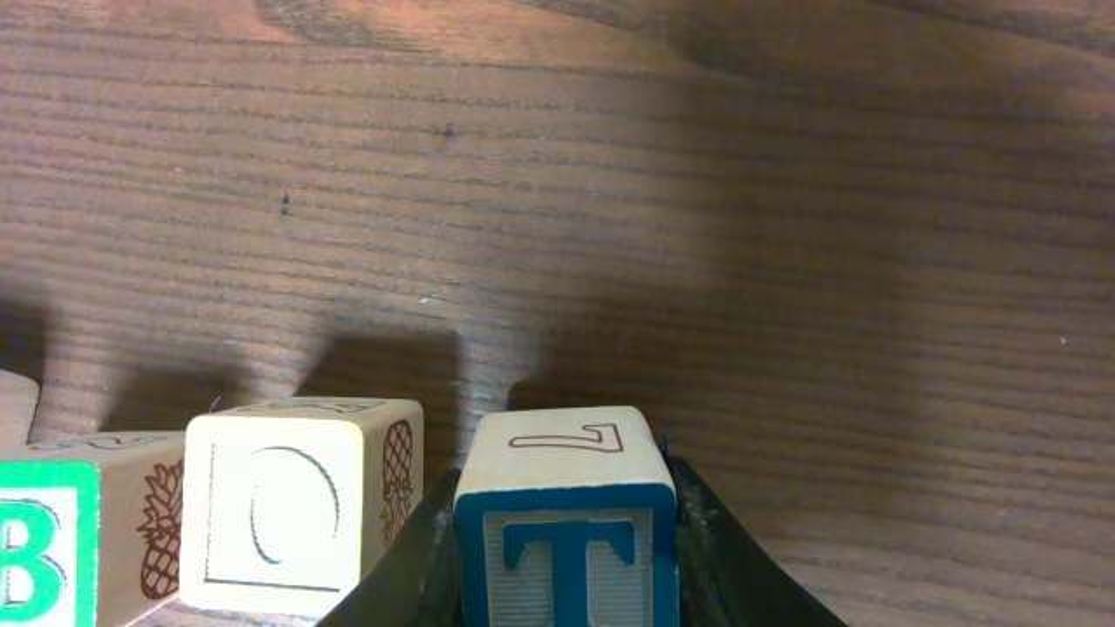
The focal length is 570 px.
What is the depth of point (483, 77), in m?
0.119
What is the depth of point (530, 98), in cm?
11.8
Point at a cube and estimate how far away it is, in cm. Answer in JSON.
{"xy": [91, 488], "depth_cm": 9.0}
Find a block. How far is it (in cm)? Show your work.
Pixel: (567, 498)
Endpoints: (455, 517), (675, 517)
Size in pixels = 675 - 455 = 220 px
Real size: about 3.0 cm
Depth = focal length * real size / size in pixels = 570 * 3.0 / 220 = 7.8 cm
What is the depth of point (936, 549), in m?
0.106
